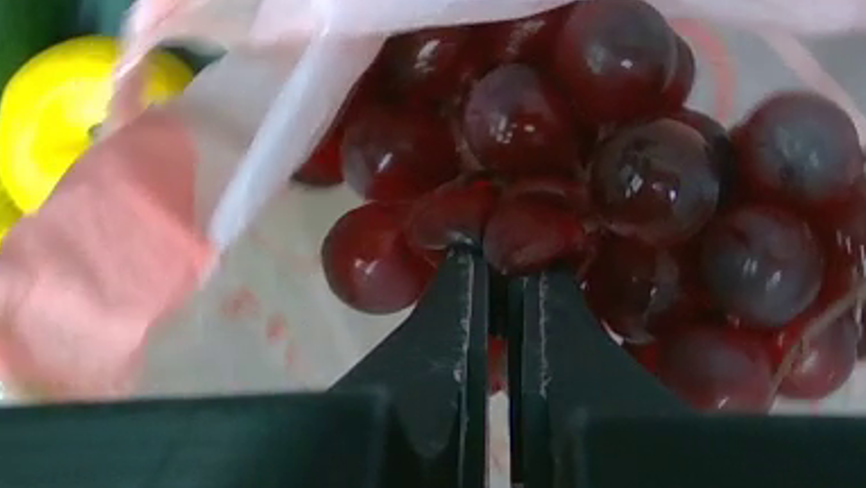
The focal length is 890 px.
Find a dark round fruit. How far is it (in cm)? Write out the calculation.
Location: (651, 175)
Edges: (592, 199), (717, 168)
Apparent size = √((717 − 592)² + (199 − 168)²) = 129 px
Physical size ≈ 2.1 cm
Depth = focal length × physical size ÷ apparent size = 890 × 2.1 ÷ 129 = 14.5 cm
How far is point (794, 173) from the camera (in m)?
0.148
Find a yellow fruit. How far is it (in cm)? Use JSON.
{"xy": [57, 96], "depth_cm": 31.6}
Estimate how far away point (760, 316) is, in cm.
14.3
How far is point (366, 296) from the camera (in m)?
0.151
